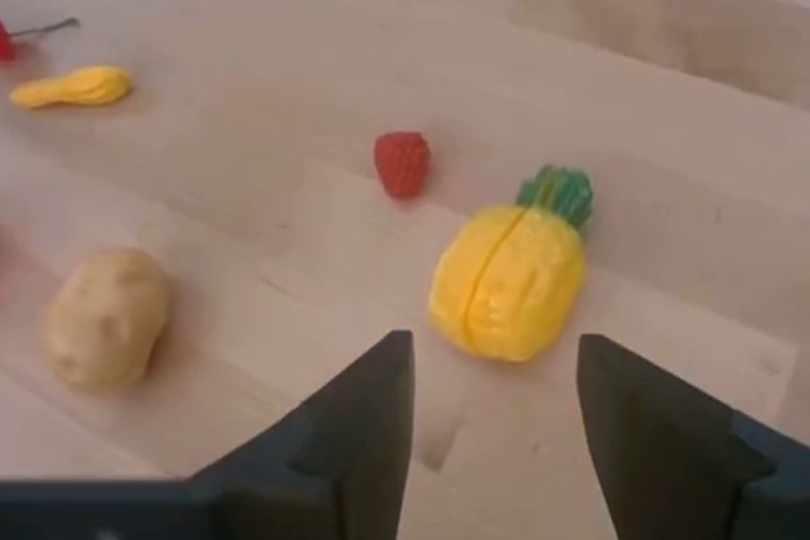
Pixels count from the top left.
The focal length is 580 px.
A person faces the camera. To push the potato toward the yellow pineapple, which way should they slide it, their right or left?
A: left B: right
A
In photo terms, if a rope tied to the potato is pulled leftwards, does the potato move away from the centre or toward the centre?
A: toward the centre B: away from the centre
B
